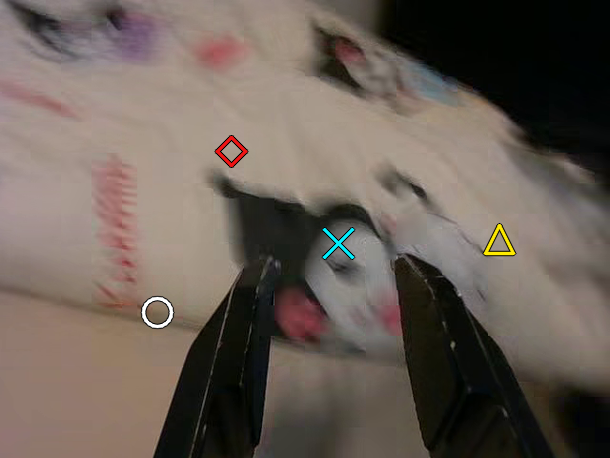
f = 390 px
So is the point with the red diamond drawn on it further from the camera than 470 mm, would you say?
No.
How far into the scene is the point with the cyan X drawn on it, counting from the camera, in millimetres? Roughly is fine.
That's 345 mm.
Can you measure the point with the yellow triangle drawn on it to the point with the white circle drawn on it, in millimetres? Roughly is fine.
Close to 293 mm.
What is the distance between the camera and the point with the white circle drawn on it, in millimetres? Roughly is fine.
Depth: 316 mm.
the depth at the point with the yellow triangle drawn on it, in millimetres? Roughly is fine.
Its depth is about 338 mm.
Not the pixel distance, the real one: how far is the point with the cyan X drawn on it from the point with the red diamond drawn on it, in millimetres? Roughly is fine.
Straight line: 130 mm.
